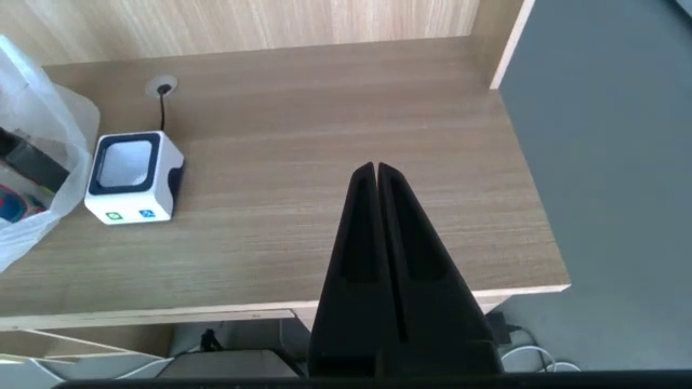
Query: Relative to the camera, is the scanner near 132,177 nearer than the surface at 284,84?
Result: Yep.
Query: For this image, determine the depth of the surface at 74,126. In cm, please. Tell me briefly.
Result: The surface at 74,126 appears at a camera distance of 51.8 centimetres.
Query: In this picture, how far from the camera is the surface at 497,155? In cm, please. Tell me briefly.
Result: From the lens, the surface at 497,155 is about 52.6 centimetres away.
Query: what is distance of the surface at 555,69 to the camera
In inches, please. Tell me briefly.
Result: The distance from the camera to the surface at 555,69 is 65.4 inches.
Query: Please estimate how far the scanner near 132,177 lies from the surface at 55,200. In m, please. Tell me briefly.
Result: Measured point to point, the scanner near 132,177 and the surface at 55,200 are 0.095 metres apart.
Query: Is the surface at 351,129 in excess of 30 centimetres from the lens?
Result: Yep.
